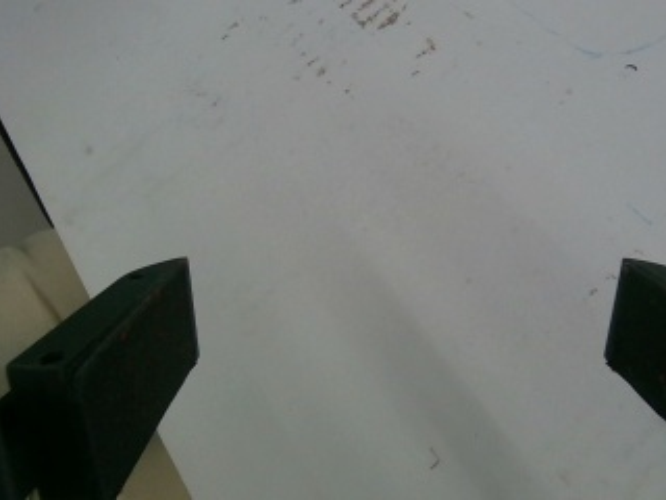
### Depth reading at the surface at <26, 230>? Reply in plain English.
The surface at <26, 230> has a depth from the camera of 1062 mm.

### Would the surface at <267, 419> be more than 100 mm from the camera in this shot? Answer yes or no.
Yes

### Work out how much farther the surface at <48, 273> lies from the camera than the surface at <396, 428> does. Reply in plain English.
From the viewpoint, the surface at <48, 273> is farther than the surface at <396, 428> by approximately 200 mm.

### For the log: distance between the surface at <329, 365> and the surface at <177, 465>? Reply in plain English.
The straight-line distance between the surface at <329, 365> and the surface at <177, 465> is 86 mm.

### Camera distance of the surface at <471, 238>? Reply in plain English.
The depth of the surface at <471, 238> is 225 mm.

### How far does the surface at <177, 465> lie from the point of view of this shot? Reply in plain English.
The scene depth at the surface at <177, 465> is 219 mm.

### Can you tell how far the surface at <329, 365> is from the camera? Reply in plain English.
The distance between the lens and the surface at <329, 365> is 219 mm.

